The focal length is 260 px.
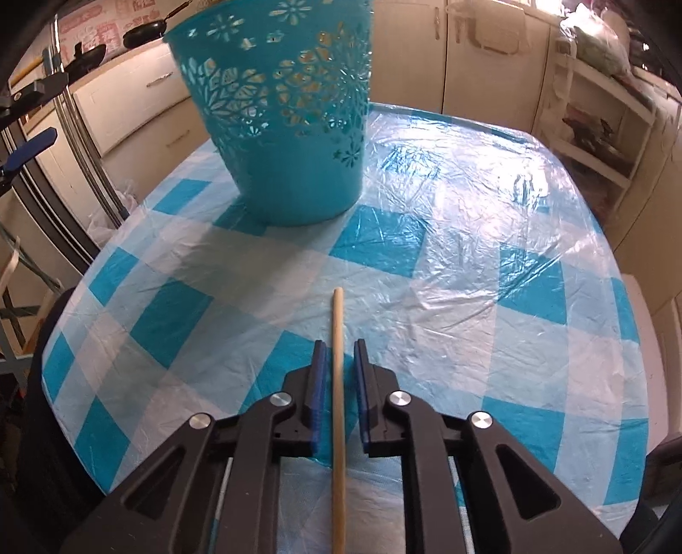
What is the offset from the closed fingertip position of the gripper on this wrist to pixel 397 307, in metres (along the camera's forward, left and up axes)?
(0.016, -0.031, 0.024)

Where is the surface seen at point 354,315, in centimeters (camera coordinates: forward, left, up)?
(14.5, -0.8, -1.7)

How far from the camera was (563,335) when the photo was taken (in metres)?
0.118

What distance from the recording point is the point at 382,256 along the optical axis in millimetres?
167

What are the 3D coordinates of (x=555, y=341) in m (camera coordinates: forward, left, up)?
(0.117, -0.131, -0.034)

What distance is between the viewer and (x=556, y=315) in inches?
4.98

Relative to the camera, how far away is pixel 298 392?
8.5cm

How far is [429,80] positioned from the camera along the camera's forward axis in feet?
2.364

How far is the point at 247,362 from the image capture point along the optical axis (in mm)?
133

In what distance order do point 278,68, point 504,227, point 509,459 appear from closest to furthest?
point 509,459
point 278,68
point 504,227

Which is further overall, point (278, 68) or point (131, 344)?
point (131, 344)

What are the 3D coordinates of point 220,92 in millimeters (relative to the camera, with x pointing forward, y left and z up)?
(97, 62, 99)

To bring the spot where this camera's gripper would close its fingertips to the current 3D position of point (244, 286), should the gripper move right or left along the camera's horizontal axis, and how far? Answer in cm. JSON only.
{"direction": "left", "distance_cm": 6.3}

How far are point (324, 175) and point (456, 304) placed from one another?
0.374 feet

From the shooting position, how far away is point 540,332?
0.123m

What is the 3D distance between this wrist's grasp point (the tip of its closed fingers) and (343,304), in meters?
0.033

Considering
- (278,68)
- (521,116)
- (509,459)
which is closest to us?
(509,459)

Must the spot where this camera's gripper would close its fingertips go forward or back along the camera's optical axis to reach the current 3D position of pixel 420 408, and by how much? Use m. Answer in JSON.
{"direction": "back", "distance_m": 0.056}

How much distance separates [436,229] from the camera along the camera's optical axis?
0.177m

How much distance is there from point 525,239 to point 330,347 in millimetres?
165

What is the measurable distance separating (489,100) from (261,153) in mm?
1002

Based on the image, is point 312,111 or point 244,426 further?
point 312,111

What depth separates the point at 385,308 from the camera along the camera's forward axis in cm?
14.6

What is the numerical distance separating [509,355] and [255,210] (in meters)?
0.195

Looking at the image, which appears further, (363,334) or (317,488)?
(363,334)

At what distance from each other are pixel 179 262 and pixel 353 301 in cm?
14.1

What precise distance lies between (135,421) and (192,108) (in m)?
1.382
